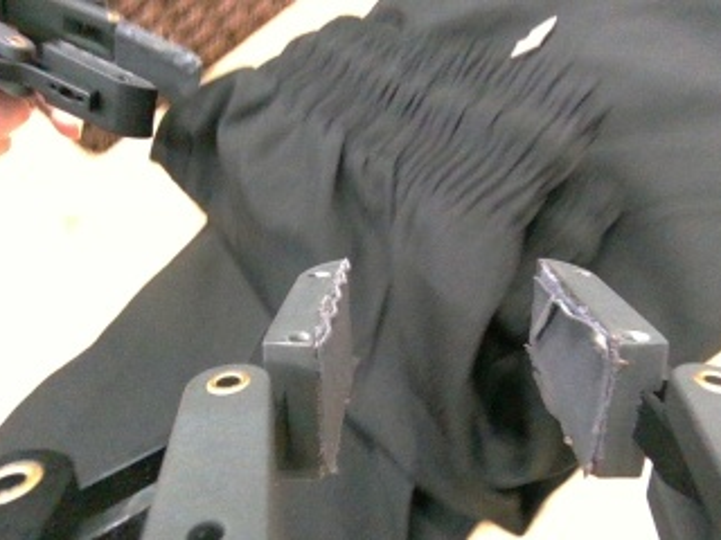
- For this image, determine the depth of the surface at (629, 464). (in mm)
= 72
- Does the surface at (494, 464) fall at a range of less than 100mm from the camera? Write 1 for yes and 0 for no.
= 0
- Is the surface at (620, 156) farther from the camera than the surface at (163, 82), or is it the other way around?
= surface at (163, 82)
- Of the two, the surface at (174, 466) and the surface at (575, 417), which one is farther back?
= surface at (575, 417)
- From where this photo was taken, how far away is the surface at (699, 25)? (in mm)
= 205
